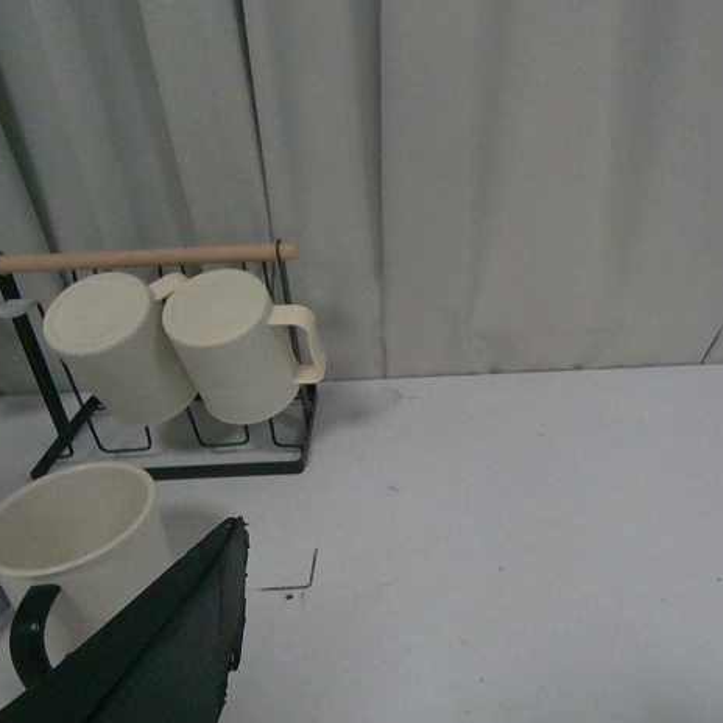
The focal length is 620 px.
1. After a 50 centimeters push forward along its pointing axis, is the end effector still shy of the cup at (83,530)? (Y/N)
N
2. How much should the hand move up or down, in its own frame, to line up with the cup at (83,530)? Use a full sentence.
The up/down move of the end effector in its own frame that lines it up with the cup at (83,530) is 221 millimeters down.
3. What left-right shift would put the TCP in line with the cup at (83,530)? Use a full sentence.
The lateral shift required before the jaws line up with the cup at (83,530) is 236 millimeters to the left.
